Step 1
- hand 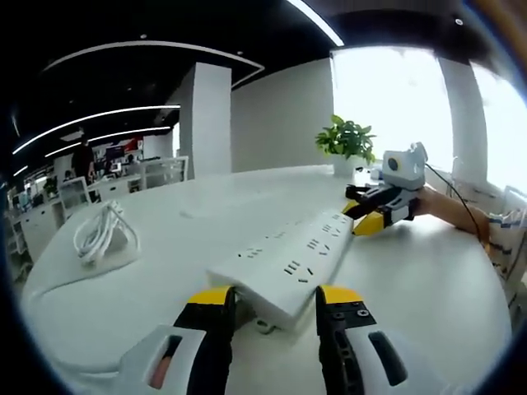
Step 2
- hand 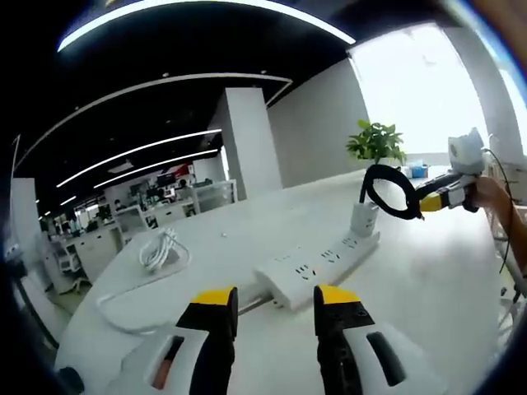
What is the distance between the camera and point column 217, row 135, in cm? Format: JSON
{"result_cm": 491.7}

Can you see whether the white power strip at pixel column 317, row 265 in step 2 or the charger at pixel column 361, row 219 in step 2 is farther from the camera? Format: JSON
{"result": "charger"}

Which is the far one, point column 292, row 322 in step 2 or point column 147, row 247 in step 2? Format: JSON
{"result": "point column 147, row 247 in step 2"}

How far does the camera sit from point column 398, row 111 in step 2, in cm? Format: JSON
{"result_cm": 151.6}

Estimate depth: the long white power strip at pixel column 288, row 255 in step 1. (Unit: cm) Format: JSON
{"result_cm": 14.4}

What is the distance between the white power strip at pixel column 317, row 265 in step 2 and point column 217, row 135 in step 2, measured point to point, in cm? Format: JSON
{"result_cm": 552.4}

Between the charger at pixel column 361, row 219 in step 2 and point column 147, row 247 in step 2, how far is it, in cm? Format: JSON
{"result_cm": 46.0}

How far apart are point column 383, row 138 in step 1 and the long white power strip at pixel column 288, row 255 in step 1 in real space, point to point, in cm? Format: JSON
{"result_cm": 234.6}

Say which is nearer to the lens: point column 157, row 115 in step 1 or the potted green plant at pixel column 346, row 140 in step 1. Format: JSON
{"result": "potted green plant at pixel column 346, row 140 in step 1"}

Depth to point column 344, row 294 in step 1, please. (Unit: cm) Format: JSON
{"result_cm": 8.5}

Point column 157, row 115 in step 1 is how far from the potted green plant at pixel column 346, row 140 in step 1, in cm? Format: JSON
{"result_cm": 544.0}

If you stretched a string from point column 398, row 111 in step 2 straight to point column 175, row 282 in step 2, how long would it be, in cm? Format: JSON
{"result_cm": 257.8}

